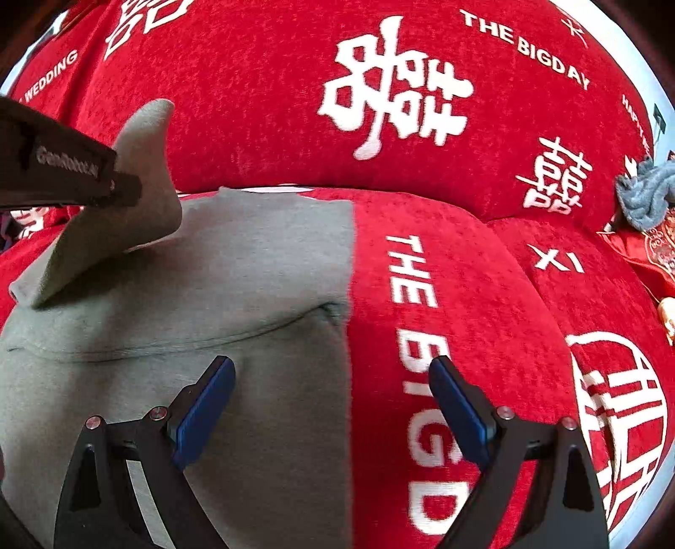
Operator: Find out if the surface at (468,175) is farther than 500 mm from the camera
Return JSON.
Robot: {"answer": false}
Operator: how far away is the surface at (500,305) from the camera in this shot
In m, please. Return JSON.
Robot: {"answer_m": 0.187}
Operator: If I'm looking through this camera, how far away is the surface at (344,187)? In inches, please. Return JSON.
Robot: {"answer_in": 13.7}
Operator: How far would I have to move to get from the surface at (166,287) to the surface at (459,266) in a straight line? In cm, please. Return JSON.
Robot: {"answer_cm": 24.5}
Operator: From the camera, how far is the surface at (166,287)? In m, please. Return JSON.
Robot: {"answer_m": 0.159}
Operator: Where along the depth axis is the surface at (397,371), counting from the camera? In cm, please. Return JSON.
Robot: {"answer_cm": 14.0}
